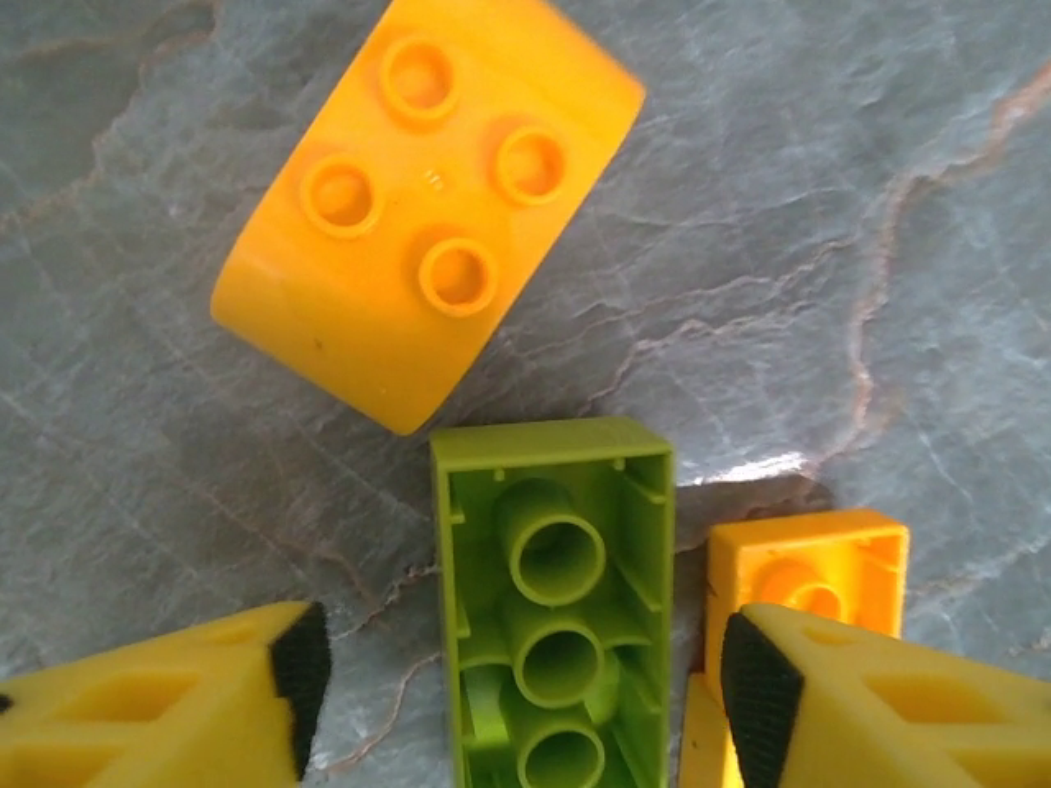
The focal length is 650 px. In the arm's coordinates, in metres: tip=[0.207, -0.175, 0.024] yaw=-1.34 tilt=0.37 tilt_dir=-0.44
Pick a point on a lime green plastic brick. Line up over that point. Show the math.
Lime green plastic brick: pixel (555, 509)
Going straight down, the gripper lands at: (525, 634)
Error right in the image ≈ 0.004 m
Error up in the image ≈ 0.021 m
Image right, in the arm's axes = (cos(yaw), sin(yaw)) = (cos(-1.34), sin(-1.34)) = (0.229, -0.973)
Image up, in the arm's axes = (-sin(yaw), cos(yaw)) = (0.973, 0.229)
Move = error right * image right + error up * image up = 0.004 * (0.229, -0.973) + 0.021 * (0.973, 0.229) = (0.021, 0.001) m
New position = tip + move = (0.207, -0.175) + (0.021, 0.001) = (0.228, -0.174) m
Length of the move = sqrt(0.021^2 + 0.001^2) = 0.021 m
Lined up before the move (within 0.02 m)? 0.021 >= 0.02, so no
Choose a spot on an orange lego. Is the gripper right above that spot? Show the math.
Orange lego: pixel (477, 119)
Going straight down, the gripper lands at: (525, 634)
Error right in the image ≈ -0.005 m
Error up in the image ≈ 0.070 m
Image right, in the arm's axes = (cos(yaw), sin(yaw)) = (cos(-1.34), sin(-1.34)) = (0.229, -0.973)
Image up, in the arm's axes = (-sin(yaw), cos(yaw)) = (0.973, 0.229)
Move = error right * image right + error up * image up = -0.005 * (0.229, -0.973) + 0.070 * (0.973, 0.229) = (0.067, 0.021) m
New position = tip + move = (0.207, -0.175) + (0.067, 0.021) = (0.274, -0.154) m
Length of the move = sqrt(0.067^2 + 0.021^2) = 0.070 m
Lined up (within 0.02 m)? 0.070 >= 0.02, so no
